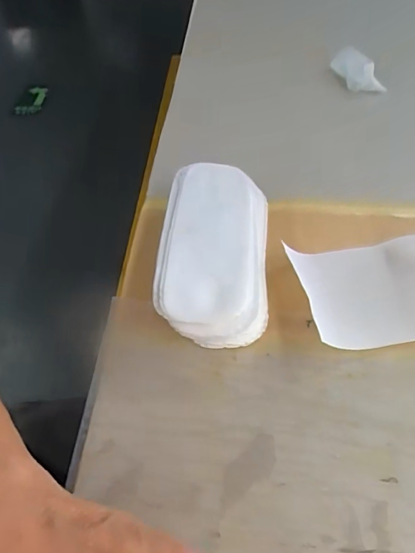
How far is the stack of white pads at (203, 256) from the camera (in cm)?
39.6
